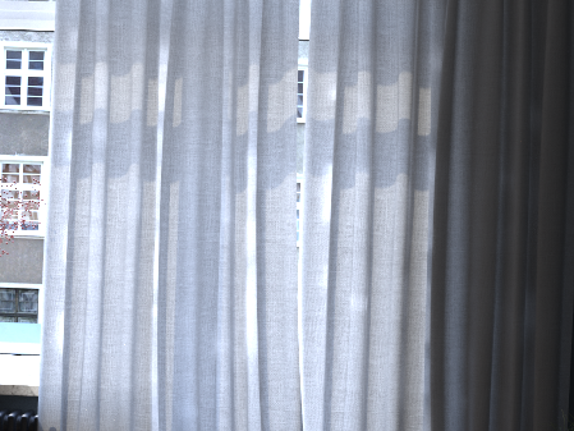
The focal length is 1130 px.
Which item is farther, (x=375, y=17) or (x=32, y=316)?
(x=32, y=316)

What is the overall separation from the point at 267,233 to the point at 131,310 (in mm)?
546

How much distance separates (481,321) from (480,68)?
87cm

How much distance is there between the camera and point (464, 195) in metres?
3.95

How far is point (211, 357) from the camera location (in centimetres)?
385

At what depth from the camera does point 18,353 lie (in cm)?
428

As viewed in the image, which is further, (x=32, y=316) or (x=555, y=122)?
(x=32, y=316)

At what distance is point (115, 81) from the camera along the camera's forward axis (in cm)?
387

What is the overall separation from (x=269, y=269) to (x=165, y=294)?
1.20ft

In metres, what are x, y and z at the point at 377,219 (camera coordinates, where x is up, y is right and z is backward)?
(-0.01, 0.31, -3.89)

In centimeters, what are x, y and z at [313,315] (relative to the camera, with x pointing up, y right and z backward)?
(-34, 9, -391)

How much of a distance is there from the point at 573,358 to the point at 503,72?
1.06 m

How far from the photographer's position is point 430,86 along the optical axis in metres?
3.90

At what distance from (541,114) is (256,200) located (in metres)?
1.03

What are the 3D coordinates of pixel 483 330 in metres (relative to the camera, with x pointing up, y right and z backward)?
(-0.39, 0.67, -3.89)

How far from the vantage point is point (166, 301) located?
386 cm

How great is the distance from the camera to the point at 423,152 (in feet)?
12.8

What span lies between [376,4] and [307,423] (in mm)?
1458

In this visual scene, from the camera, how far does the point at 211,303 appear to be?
385 cm

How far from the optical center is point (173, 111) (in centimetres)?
387
